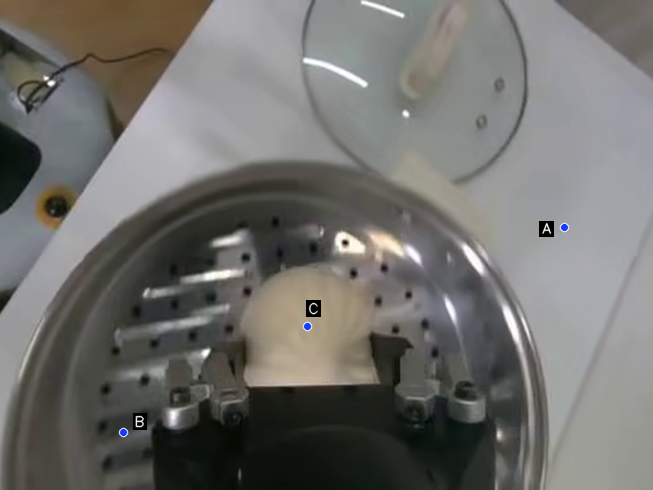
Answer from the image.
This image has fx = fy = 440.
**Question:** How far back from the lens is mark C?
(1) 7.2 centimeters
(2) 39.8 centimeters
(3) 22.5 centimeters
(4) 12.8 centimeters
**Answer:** (3) 22.5 centimeters

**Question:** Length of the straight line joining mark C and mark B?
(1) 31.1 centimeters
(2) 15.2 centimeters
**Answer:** (2) 15.2 centimeters

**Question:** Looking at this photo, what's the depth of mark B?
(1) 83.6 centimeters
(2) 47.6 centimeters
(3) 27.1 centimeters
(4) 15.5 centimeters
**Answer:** (3) 27.1 centimeters

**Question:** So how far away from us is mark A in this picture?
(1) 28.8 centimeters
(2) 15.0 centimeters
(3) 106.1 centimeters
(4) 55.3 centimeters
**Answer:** (4) 55.3 centimeters

